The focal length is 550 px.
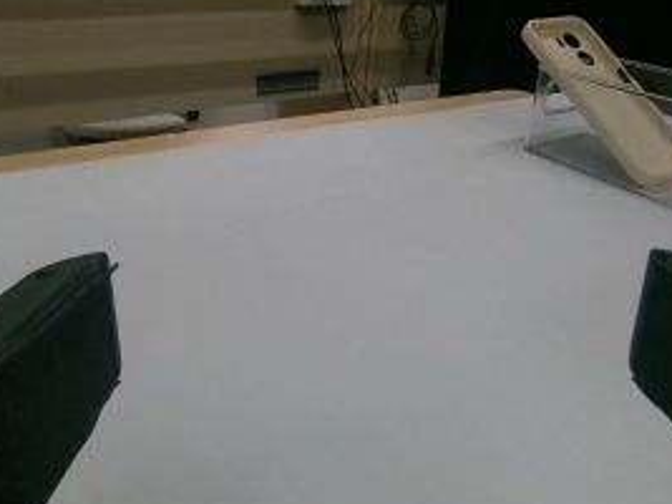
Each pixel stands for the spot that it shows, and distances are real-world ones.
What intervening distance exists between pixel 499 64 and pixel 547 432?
55.66 inches

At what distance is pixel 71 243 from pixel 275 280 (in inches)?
4.89

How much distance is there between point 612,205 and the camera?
1.302 feet

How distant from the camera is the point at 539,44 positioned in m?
0.455

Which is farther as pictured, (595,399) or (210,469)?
(595,399)

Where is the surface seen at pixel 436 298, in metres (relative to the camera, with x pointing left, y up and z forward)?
(-0.051, -0.024, 0.283)

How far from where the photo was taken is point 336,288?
11.25 inches

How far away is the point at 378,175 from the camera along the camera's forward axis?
1.382 feet

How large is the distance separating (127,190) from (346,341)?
0.211 m

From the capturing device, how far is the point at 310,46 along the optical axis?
5.252 ft

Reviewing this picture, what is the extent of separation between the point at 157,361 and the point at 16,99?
1.311 meters

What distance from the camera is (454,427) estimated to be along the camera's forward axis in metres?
0.210

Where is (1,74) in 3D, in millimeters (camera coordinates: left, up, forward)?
(779, 413, 1225)

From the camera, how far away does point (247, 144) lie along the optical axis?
0.463 metres

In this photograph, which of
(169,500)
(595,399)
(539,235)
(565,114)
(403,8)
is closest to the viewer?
(169,500)

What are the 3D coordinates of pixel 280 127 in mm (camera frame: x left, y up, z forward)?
(58, 130, 564)

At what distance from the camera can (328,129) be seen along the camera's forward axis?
0.510m

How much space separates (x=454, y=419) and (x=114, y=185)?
28.4 cm

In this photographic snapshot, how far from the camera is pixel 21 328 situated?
2.56 inches

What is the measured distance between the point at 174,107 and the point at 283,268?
1314 mm

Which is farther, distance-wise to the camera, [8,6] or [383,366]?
[8,6]

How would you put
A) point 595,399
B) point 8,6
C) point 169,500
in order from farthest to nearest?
point 8,6 → point 595,399 → point 169,500

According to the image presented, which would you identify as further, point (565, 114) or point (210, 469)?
point (565, 114)
